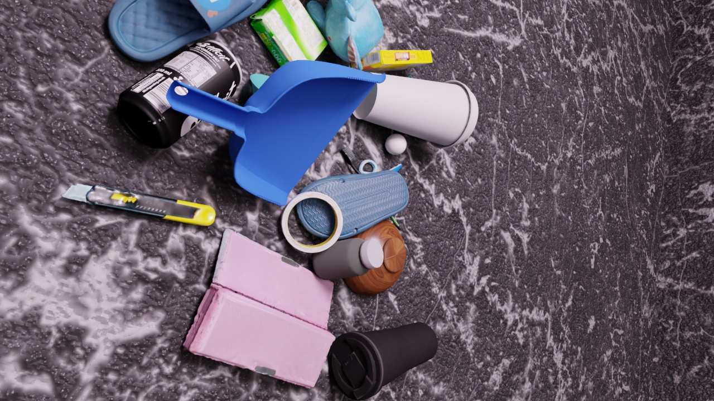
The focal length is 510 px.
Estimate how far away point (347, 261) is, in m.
0.776
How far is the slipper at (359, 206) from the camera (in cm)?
85.9
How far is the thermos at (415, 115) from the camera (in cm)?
94.0
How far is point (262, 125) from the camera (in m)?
0.620
